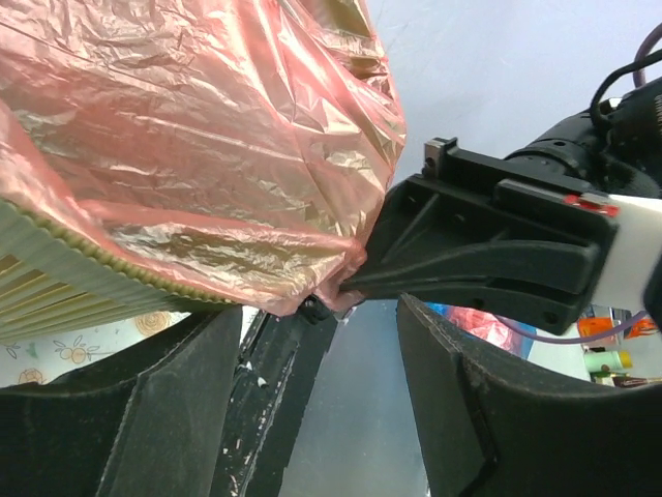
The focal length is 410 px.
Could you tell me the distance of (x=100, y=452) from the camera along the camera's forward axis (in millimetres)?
58

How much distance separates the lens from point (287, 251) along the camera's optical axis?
144 millimetres

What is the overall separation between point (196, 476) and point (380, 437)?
0.656 m

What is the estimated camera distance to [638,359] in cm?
227.0

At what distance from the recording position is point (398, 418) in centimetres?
75.4

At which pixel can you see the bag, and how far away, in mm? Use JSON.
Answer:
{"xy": [207, 135], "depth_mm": 134}

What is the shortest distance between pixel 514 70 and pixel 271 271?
0.697 meters

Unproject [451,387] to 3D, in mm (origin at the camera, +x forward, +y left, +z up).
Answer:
(85, -27, -28)

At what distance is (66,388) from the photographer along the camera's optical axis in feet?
0.199

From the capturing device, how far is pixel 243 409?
1.555ft

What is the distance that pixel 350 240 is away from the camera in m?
0.170

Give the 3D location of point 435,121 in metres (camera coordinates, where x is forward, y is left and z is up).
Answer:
(0.758, -0.212, 0.244)

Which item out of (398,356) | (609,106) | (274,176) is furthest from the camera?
(398,356)

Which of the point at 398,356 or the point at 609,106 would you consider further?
the point at 398,356

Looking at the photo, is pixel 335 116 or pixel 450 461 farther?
pixel 335 116

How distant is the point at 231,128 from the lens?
140 millimetres

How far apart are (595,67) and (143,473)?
2.627ft

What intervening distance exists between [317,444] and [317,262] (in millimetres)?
477
